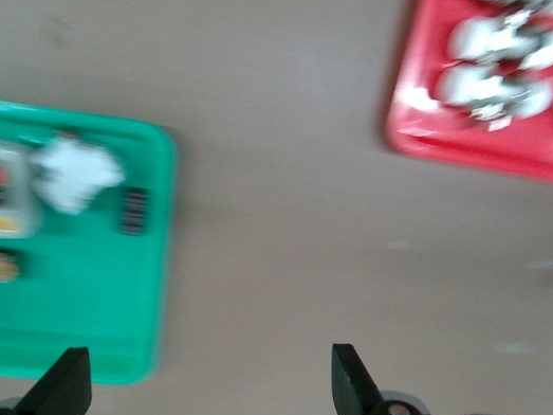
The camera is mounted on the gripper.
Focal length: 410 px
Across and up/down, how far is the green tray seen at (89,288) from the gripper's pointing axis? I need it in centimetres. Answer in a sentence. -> It's 17.9cm to the left and 8.2cm down in the gripper's frame.
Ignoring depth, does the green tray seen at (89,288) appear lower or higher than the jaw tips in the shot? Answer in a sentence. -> In the shot, the green tray seen at (89,288) appears higher than the jaw tips.
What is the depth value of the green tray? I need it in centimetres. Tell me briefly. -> 51.6cm from the camera.
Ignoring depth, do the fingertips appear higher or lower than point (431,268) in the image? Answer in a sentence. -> In the image, the fingertips appear lower than point (431,268).
